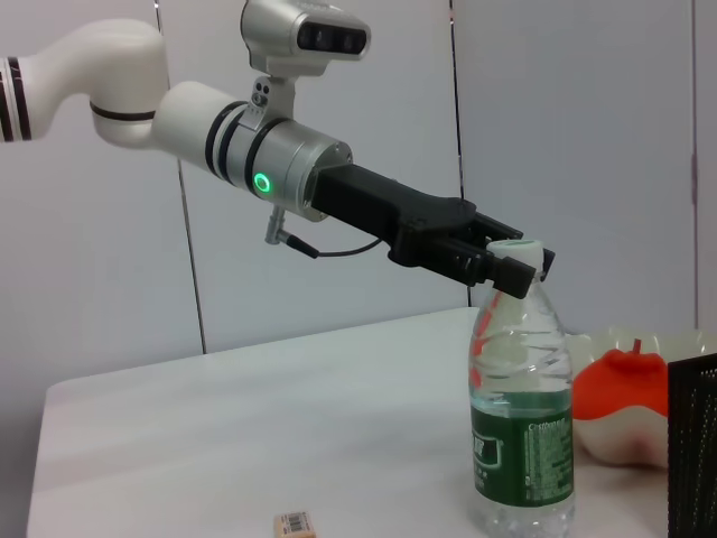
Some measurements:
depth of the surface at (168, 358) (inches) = 35.2
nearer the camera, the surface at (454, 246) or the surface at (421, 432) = surface at (454, 246)
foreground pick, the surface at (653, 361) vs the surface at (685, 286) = surface at (653, 361)
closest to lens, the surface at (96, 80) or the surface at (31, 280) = surface at (96, 80)
